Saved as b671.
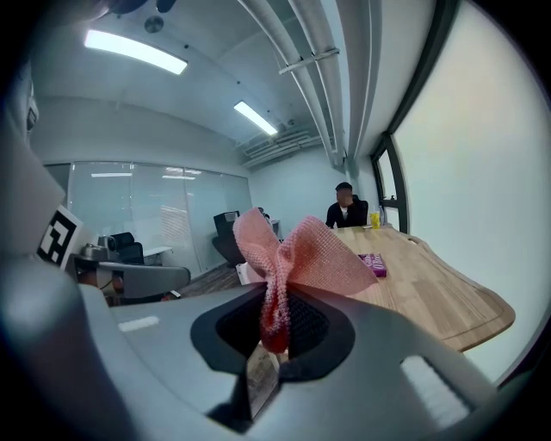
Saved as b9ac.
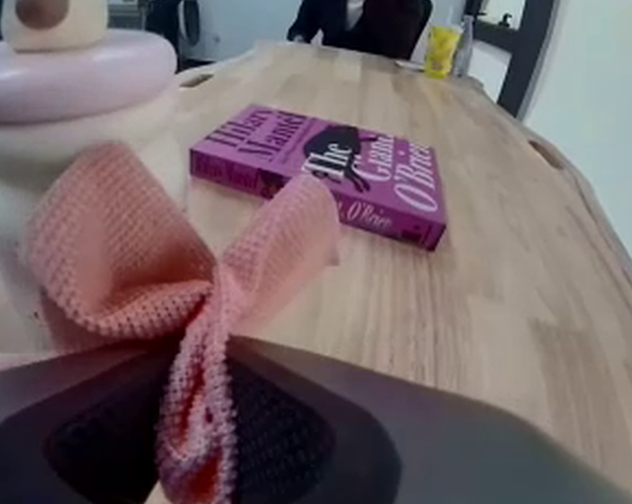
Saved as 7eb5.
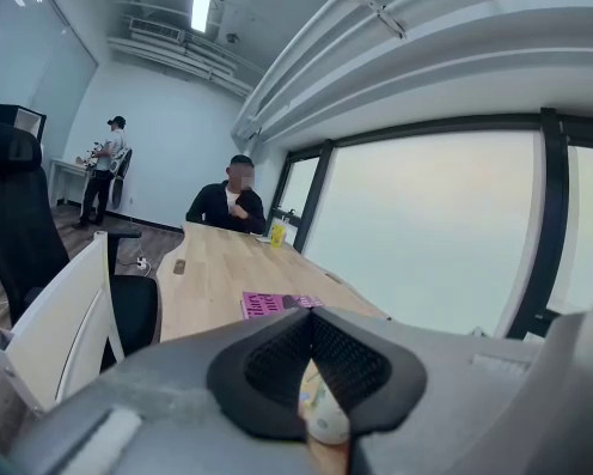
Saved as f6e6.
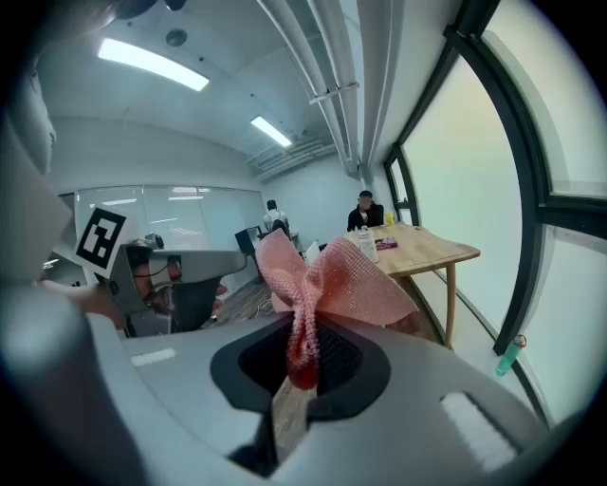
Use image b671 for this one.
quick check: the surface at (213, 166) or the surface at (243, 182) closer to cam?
surface at (213, 166)

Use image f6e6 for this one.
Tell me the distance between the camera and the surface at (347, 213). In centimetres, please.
379

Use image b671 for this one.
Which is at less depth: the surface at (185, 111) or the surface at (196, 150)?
surface at (185, 111)

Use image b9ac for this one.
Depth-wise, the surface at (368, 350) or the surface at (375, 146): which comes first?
surface at (368, 350)

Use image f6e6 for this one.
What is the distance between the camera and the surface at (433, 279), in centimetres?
122

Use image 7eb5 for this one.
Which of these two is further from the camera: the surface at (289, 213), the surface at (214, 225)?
surface at (289, 213)

